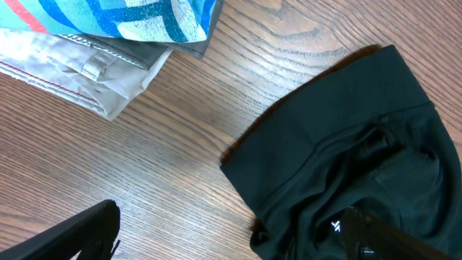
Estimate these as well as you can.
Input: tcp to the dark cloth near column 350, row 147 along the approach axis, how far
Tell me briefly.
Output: Roughly 11.8 centimetres.
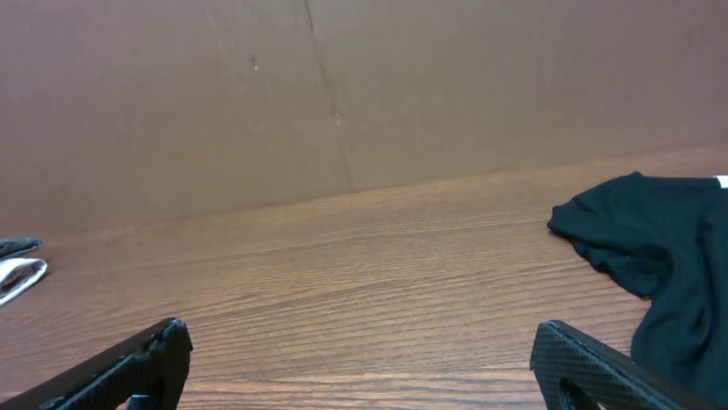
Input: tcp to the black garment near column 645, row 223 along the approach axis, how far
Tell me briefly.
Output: Roughly 26.6 centimetres.
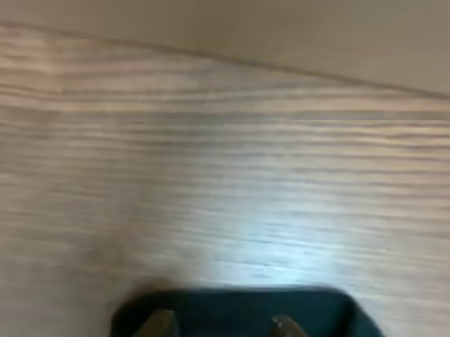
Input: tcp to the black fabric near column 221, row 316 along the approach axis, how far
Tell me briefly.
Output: Roughly 8.3 centimetres.
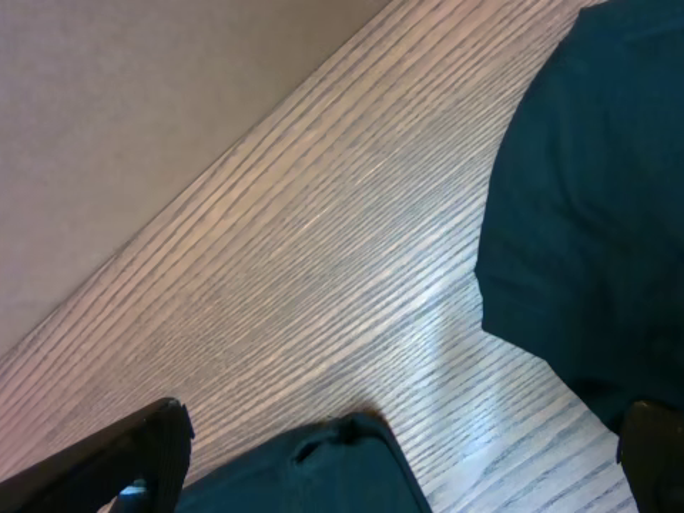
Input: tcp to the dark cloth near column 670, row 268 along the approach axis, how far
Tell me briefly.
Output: Roughly 13.0 centimetres.
